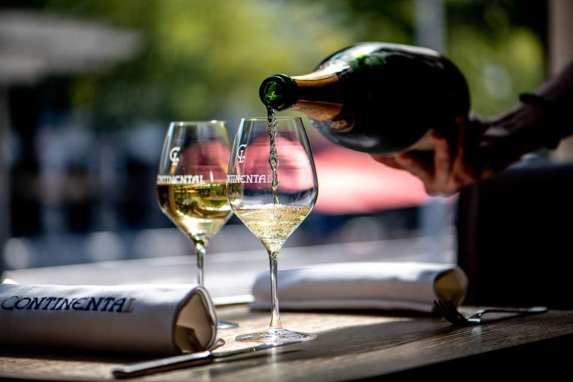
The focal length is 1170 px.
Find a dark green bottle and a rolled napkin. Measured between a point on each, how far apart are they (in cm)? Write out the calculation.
Dark green bottle: at (376, 96), depth: about 120.9 cm
Rolled napkin: at (363, 287), depth: about 122.9 cm
Gap across the image: about 19.9 cm
Depth gap = 122.9 - 120.9 = 2.0 cm
Total distance = sqrt(gap across the image^2 + depth gap^2) = sqrt(19.9^2 + 2.0^2) = 20.0 cm
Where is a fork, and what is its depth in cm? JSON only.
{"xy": [477, 316], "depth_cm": 113.8}
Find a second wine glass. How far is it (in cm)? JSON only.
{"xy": [196, 183], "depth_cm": 118.3}
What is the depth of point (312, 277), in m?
1.27
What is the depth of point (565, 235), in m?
1.56
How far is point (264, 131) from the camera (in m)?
1.07
